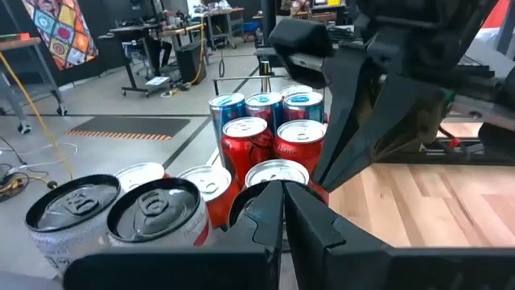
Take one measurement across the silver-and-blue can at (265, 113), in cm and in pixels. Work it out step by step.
Real size ≈ 4.8 cm
Endpoints: (247, 115), (282, 112)
Apparent size = √((282 − 247)² + (115 − 112)²) = 35 px
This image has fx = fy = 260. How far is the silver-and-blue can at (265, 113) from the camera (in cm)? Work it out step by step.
Depth = focal length × real size ÷ apparent size = 260 × 4.8 ÷ 35 = 35.7 cm
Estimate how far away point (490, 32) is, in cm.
267.3
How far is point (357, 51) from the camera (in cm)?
16.7
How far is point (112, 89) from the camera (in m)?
4.489
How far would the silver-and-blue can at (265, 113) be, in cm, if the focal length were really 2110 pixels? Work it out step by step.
Depth = focal length × real size ÷ apparent size = 2110 × 4.8 ÷ 35 = 289.4 cm
